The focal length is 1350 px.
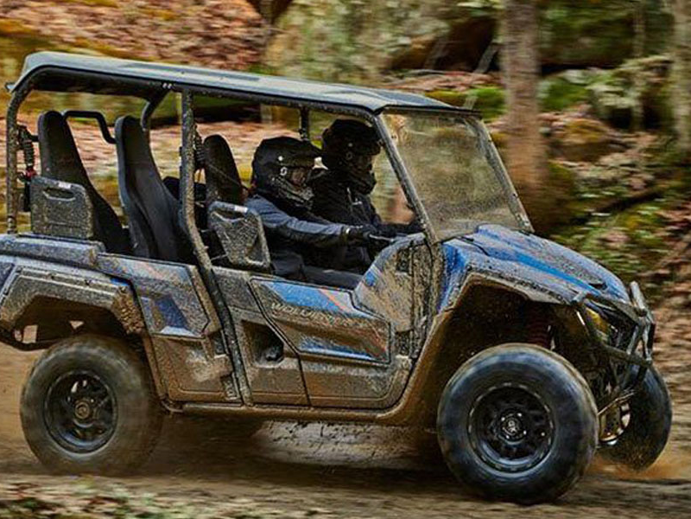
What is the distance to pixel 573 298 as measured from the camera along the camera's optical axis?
20.5ft

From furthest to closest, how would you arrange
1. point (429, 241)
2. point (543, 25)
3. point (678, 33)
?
point (543, 25), point (678, 33), point (429, 241)

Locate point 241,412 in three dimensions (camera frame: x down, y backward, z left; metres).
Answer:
(0.77, -6.82, 0.53)

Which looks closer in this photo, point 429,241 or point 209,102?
point 429,241

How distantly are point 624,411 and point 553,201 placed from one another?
4.16 meters

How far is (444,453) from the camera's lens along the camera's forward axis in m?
6.42

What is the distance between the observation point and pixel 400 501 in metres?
6.50

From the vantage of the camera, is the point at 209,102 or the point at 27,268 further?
the point at 209,102

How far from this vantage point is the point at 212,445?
785 cm

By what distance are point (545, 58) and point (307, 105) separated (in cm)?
769

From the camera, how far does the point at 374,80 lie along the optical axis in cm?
1240

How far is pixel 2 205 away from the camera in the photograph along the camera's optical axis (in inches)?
473

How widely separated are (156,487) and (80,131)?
7.01 metres

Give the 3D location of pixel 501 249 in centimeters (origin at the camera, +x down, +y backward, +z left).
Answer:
(-5, -650, -76)

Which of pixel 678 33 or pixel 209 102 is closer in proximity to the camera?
pixel 678 33

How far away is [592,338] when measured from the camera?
6.32 m

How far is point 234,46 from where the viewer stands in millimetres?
16532

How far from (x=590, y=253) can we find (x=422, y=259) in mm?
4694

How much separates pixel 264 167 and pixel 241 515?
1.96m

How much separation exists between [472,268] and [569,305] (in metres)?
0.49

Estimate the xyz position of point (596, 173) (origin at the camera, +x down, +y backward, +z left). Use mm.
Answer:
(-743, -11582, -2170)

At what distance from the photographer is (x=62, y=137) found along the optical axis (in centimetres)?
726

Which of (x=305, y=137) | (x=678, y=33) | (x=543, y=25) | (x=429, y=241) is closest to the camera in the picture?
(x=429, y=241)
